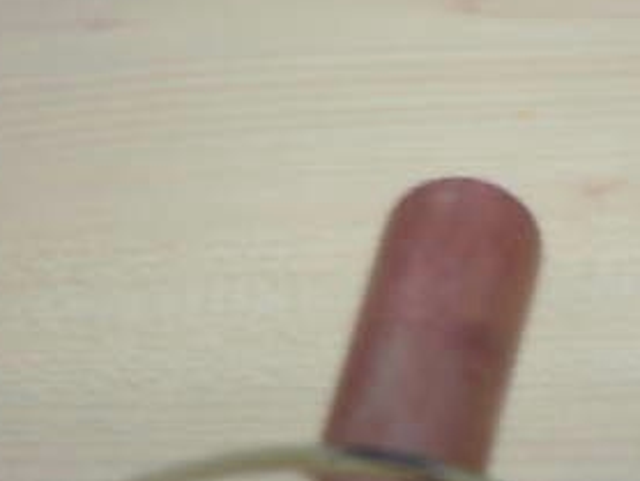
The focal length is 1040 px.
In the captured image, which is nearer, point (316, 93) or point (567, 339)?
point (567, 339)

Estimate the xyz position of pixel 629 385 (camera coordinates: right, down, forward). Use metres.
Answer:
(0.045, 0.021, 0.146)

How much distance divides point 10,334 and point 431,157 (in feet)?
0.27

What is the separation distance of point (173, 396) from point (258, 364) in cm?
1.4

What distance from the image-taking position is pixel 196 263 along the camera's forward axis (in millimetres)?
190

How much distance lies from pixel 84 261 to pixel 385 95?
0.232 feet

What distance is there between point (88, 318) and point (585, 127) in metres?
0.10

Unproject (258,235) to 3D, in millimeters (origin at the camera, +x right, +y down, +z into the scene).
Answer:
(-11, -1, 192)

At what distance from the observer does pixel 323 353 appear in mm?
165

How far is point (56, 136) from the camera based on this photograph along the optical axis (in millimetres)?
234

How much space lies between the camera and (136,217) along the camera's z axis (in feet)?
0.67

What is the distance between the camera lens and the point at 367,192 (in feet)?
0.65

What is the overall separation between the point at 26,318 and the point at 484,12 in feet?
0.41

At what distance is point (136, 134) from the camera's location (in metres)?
0.23

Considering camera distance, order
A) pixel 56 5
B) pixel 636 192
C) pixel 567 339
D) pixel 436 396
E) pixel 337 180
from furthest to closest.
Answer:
pixel 56 5, pixel 337 180, pixel 636 192, pixel 567 339, pixel 436 396

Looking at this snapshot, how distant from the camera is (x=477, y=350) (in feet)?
0.32

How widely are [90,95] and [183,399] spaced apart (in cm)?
10.5

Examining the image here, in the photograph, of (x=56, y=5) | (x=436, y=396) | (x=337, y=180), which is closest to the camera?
(x=436, y=396)

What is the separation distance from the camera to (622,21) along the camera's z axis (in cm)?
22.9

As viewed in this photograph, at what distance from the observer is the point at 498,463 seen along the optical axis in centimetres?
14.0

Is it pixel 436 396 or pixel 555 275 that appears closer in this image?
pixel 436 396

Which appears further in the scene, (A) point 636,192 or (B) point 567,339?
(A) point 636,192

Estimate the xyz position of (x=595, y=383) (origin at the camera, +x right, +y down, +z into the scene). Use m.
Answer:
(0.040, 0.021, 0.148)
